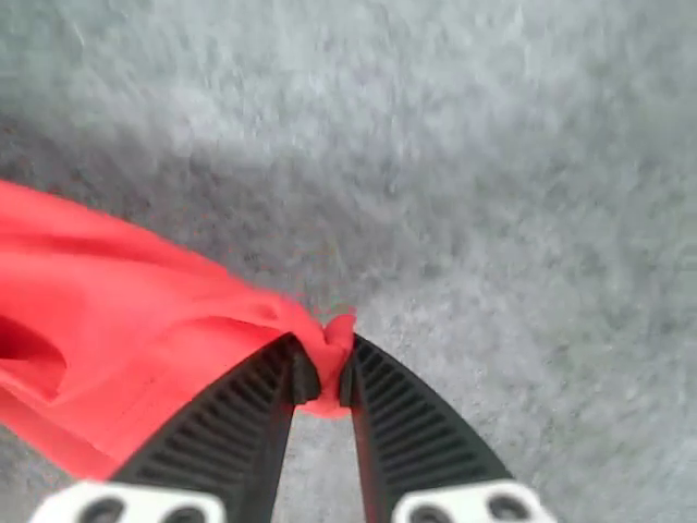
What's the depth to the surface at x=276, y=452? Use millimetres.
~101 millimetres.

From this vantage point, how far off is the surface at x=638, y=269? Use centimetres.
~20.6 centimetres.

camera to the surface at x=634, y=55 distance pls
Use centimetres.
~17.7 centimetres.

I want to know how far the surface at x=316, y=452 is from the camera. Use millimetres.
~240 millimetres.

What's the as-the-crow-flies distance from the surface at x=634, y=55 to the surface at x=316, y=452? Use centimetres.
~21.5 centimetres.

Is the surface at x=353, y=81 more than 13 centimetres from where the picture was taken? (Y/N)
Y.

